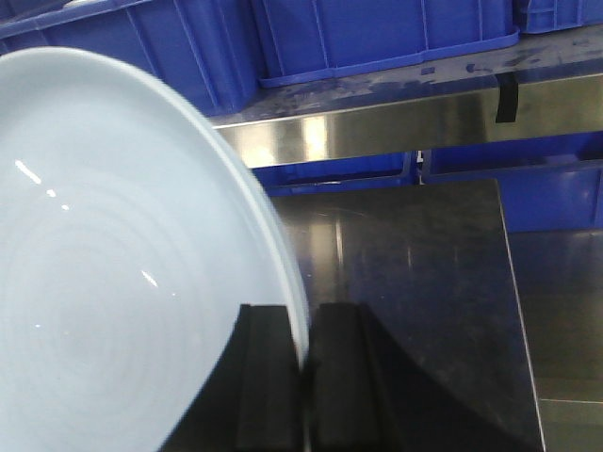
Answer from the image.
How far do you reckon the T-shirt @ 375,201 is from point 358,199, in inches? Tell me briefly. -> I can't see the T-shirt here.
Can you see a plate? (Y/N) -> Y
